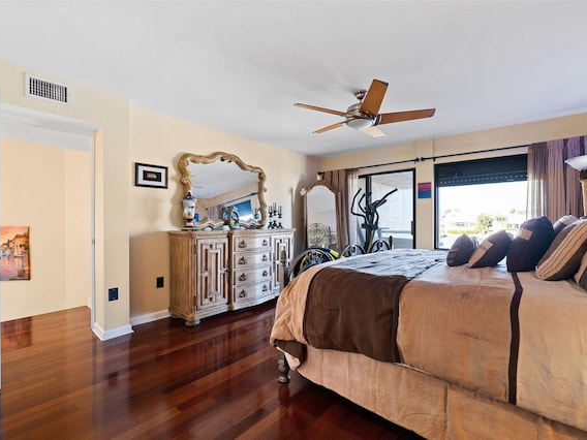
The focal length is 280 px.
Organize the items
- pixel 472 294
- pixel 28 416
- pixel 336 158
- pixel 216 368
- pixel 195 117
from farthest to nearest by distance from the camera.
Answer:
1. pixel 336 158
2. pixel 195 117
3. pixel 216 368
4. pixel 28 416
5. pixel 472 294

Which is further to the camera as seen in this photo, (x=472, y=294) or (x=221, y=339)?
(x=221, y=339)

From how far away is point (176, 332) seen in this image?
2952 millimetres

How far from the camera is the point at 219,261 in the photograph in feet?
11.0

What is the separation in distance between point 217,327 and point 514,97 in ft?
12.6

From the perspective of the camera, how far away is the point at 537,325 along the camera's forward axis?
107cm

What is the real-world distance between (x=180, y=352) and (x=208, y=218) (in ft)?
5.62

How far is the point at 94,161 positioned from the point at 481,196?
4704 millimetres

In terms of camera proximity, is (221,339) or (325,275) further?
(221,339)

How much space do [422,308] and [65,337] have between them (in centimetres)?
327

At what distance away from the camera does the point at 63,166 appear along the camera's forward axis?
397cm

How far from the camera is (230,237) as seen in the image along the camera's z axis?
11.4 feet

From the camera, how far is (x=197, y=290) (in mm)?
3143

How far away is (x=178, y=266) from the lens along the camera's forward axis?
3.28 meters

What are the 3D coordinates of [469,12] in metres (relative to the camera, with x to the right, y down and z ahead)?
(1.05, -1.23, 1.62)

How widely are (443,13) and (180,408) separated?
284 centimetres

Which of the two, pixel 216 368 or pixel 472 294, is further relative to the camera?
pixel 216 368

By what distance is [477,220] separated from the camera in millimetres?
3851

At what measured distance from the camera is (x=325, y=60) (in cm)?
215

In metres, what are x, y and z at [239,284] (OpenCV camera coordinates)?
(-0.66, 0.80, 3.53)

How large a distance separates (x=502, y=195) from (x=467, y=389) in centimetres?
331

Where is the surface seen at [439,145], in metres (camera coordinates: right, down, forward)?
(2.17, -1.11, 4.08)

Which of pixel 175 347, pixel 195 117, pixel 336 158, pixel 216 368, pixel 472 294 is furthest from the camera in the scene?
pixel 336 158
